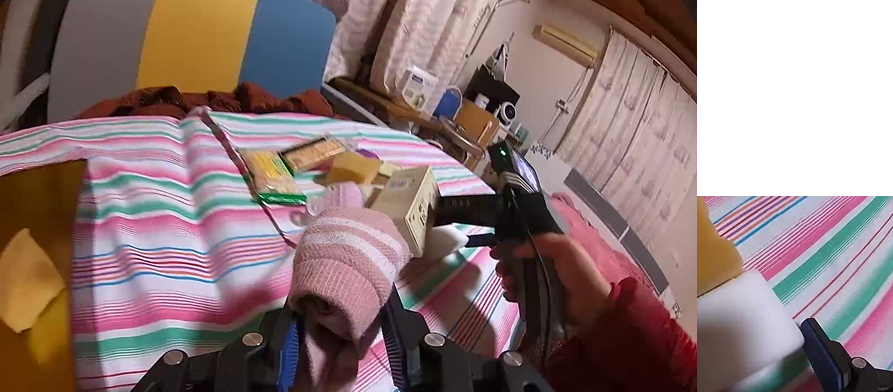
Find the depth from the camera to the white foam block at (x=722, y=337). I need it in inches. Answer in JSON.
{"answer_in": 4.1}

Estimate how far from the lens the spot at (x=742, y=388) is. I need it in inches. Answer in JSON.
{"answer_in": 4.8}

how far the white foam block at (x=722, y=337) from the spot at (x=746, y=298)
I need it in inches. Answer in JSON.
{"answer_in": 1.0}

